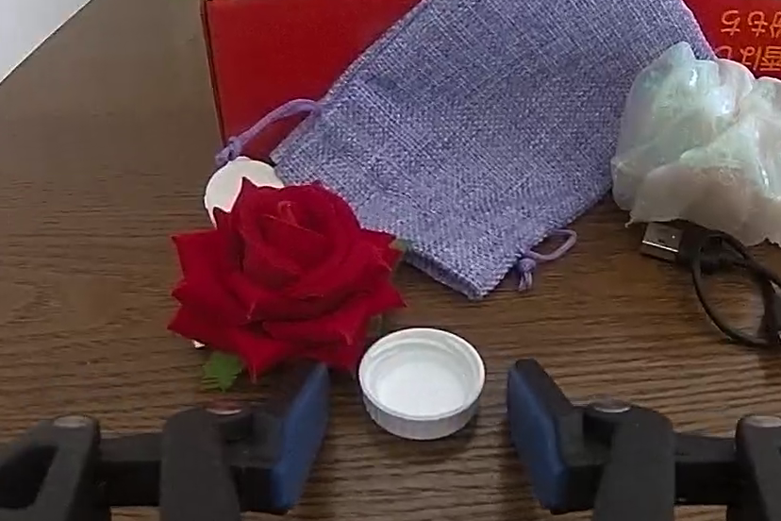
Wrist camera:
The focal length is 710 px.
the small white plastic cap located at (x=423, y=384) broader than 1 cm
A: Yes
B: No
A: Yes
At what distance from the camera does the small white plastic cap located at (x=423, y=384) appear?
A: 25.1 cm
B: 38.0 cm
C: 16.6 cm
C: 16.6 cm
